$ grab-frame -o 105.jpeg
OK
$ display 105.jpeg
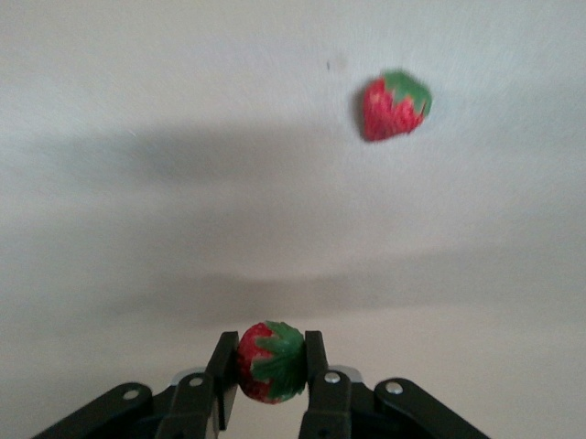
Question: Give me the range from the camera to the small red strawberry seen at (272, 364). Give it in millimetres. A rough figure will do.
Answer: 140

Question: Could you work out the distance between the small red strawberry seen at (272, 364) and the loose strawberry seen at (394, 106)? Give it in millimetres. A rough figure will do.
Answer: 126

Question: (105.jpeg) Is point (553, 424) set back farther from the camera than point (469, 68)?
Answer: yes

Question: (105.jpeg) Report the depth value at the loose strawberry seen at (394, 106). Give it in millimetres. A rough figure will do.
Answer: 165

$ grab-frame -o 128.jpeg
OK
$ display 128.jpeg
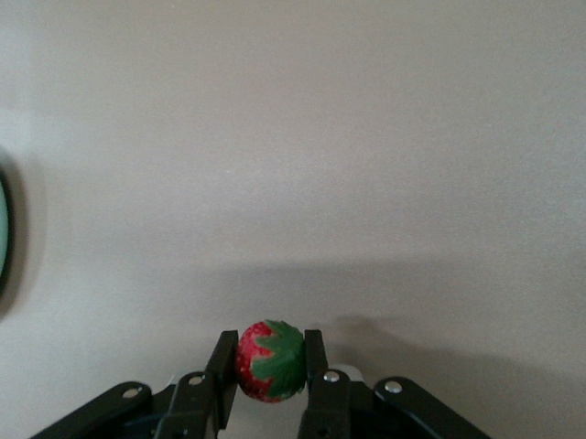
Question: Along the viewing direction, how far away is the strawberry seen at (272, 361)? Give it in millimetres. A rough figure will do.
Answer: 138

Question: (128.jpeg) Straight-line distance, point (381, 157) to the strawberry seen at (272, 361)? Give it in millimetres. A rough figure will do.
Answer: 108

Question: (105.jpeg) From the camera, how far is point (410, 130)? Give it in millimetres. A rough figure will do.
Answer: 171

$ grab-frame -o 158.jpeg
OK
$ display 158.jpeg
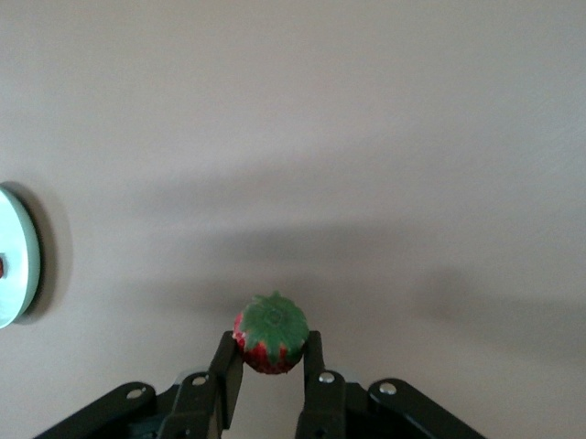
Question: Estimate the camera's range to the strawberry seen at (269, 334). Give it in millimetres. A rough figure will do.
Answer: 142

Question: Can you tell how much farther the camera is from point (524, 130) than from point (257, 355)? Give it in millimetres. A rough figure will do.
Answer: 88

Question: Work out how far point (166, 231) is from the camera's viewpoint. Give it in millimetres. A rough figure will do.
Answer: 356

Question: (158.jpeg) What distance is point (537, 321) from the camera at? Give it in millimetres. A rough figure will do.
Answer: 232

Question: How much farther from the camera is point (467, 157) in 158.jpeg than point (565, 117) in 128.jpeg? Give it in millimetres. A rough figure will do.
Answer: 101

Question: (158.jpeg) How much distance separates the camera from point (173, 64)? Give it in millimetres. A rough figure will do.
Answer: 338

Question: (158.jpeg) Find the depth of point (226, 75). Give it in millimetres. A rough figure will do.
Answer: 315

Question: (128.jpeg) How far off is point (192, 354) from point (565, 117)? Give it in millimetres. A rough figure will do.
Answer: 232

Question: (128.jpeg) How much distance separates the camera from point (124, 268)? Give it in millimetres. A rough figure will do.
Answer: 260

